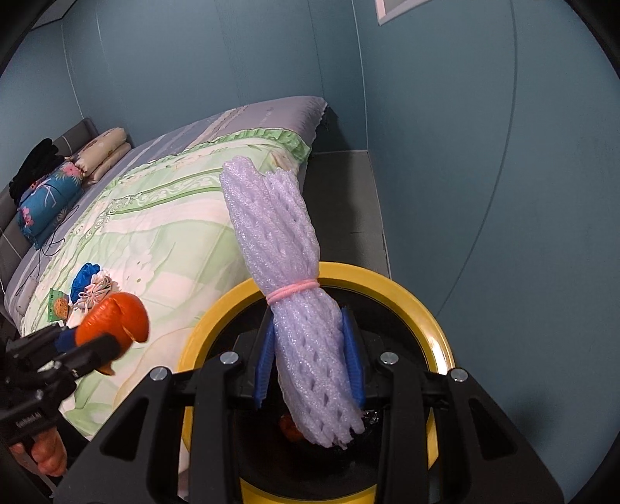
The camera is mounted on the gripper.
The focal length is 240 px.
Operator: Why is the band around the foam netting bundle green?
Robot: It's not green; it's pink.
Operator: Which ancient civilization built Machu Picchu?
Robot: The Inca built Machu Picchu in the 15th century.
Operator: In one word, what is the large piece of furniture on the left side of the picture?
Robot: Bed
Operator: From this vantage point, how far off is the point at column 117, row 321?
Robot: Approx. 107mm.
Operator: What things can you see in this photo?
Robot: There is a bed with a patterned cover, pillows, a bundle of white foam netting, a yellow-rimmed black container, black grippers, an orange object and blue-grey walls.
